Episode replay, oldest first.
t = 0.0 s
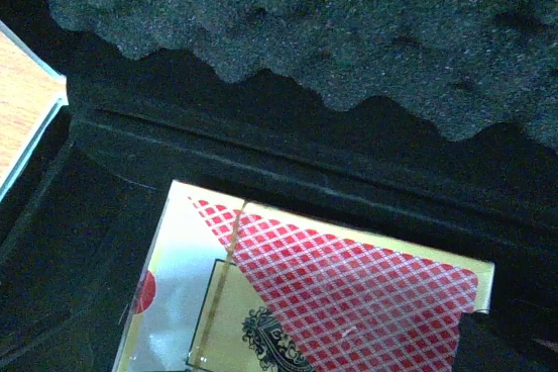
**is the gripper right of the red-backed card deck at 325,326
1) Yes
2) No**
2)

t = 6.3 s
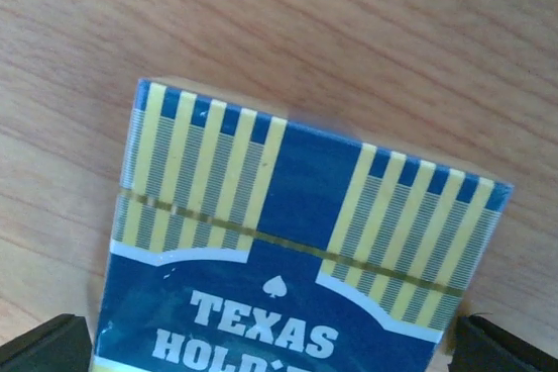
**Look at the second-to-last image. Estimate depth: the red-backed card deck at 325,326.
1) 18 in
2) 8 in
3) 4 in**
3)

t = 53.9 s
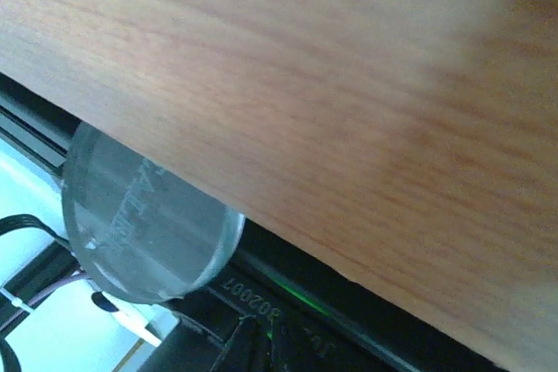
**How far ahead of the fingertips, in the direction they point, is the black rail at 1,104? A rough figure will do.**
3 in

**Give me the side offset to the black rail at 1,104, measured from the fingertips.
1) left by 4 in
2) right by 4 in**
1)

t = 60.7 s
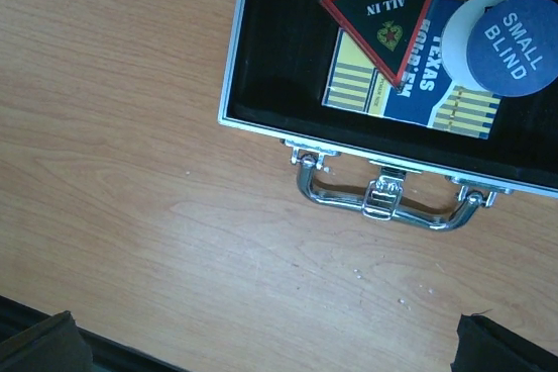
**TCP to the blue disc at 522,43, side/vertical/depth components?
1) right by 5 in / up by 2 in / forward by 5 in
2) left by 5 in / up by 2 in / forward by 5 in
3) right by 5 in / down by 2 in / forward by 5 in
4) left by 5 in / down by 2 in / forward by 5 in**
1)

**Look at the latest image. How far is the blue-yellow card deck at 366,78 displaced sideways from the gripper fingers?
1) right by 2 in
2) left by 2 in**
1)

